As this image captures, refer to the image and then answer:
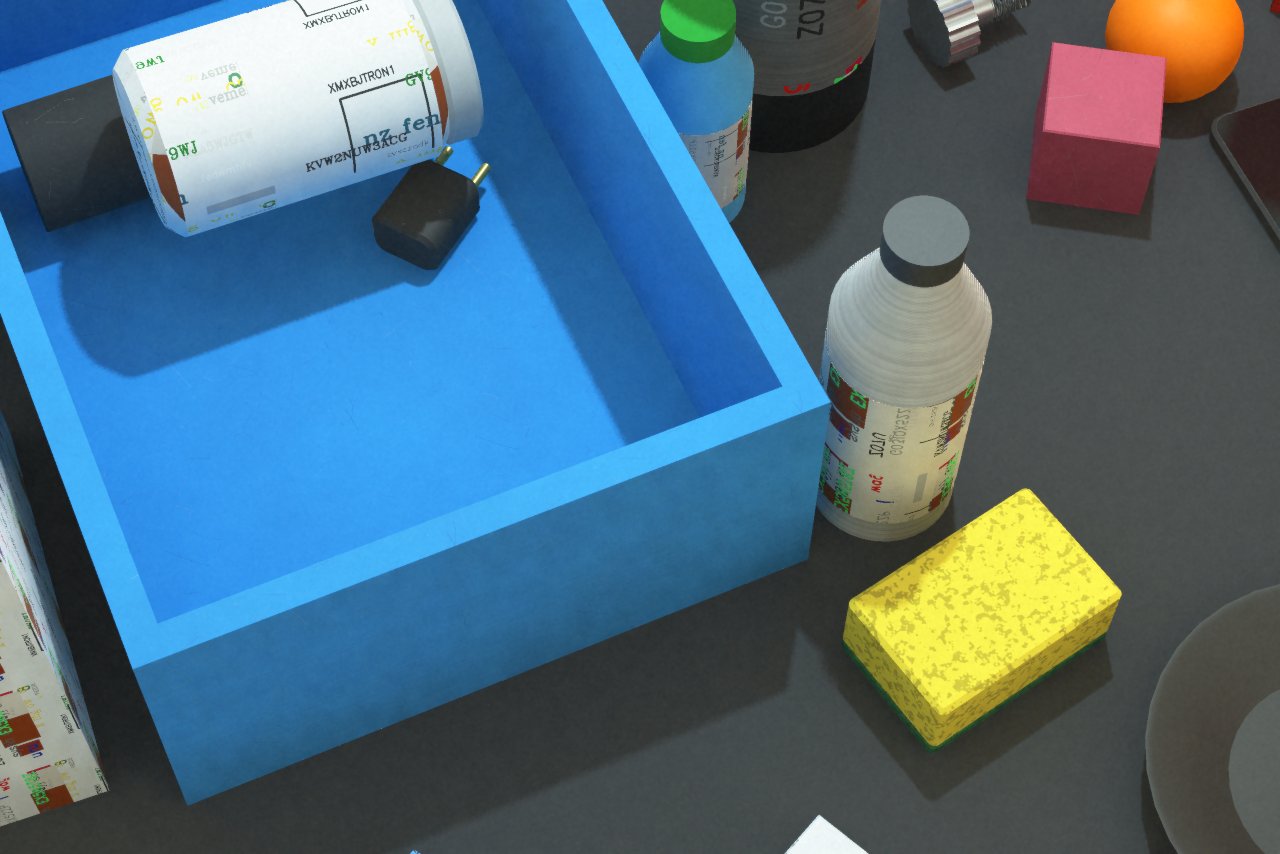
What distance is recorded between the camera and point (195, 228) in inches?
38.12

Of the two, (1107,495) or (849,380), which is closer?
(849,380)

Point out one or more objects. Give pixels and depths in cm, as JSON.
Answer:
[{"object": "jar", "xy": [294, 103], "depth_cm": 95.0}, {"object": "sponge", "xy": [979, 619], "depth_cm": 91.2}]

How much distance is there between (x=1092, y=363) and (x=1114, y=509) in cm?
7.0

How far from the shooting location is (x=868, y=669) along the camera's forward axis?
36.76 inches

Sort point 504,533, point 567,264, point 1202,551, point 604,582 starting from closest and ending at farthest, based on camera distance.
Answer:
point 504,533, point 604,582, point 1202,551, point 567,264

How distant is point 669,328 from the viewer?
993 millimetres

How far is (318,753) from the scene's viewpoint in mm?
923

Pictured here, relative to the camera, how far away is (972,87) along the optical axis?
1.092m

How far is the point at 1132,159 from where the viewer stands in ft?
3.360

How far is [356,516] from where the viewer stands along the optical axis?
97.3cm

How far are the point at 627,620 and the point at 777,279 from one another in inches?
7.06

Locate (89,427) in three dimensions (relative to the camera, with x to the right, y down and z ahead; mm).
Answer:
(-226, 0, 994)

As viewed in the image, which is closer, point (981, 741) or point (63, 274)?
point (981, 741)

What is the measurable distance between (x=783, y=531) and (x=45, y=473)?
30.2 centimetres

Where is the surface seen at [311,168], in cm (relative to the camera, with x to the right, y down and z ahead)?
(-13.1, -10.3, 96.5)

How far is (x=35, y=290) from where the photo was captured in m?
1.028

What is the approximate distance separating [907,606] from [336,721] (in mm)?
219
